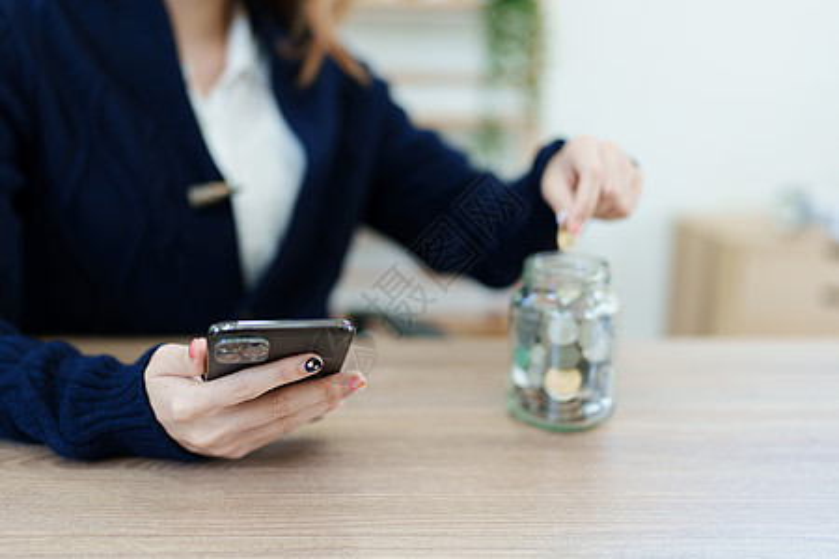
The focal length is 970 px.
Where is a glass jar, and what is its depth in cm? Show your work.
Location: (562, 341)
Edge pixels: (558, 429), (567, 254)
Span in the image = sqrt((567 - 558)^2 + (429 - 254)^2) = 175 px
True span: about 13.2 cm
Distance from the camera = focal length * true span / span in the image = 970 * 13.2 / 175 = 73.2 cm
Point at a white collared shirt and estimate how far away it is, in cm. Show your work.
Location: (252, 149)
Edge pixels: (233, 19), (265, 271)
Span in the image = sqrt((265 - 233)^2 + (271 - 19)^2) = 254 px
True span: about 25.9 cm
Distance from the camera = focal length * true span / span in the image = 970 * 25.9 / 254 = 98.9 cm
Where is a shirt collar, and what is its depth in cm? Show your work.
Location: (243, 51)
Edge pixels: (239, 10), (245, 77)
Span in the image = sqrt((245 - 239)^2 + (77 - 10)^2) = 67 px
True span: about 7.0 cm
Distance from the camera = focal length * true span / span in the image = 970 * 7.0 / 67 = 101.3 cm
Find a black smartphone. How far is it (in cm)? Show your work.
Location: (276, 343)
Edge pixels: (207, 349), (355, 334)
Span in the image = sqrt((355 - 207)^2 + (349 - 334)^2) = 149 px
True span: about 9.1 cm
Distance from the camera = focal length * true span / span in the image = 970 * 9.1 / 149 = 59.2 cm
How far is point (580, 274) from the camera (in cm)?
73.7
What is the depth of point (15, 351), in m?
0.690
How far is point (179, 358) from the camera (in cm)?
63.7
